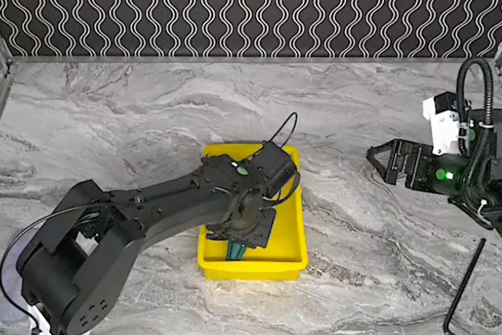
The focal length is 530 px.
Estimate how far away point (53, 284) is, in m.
0.506
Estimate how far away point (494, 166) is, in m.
0.637
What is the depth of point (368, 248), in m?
0.941
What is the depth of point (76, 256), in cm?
52.9
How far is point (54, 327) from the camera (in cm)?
50.9
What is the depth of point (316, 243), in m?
0.949
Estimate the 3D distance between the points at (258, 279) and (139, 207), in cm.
43.0
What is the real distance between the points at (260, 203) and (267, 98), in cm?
48.1
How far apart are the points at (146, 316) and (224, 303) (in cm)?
12.9
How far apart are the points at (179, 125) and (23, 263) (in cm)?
60.9
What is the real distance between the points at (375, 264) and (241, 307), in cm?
24.9
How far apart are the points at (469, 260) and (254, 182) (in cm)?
48.8
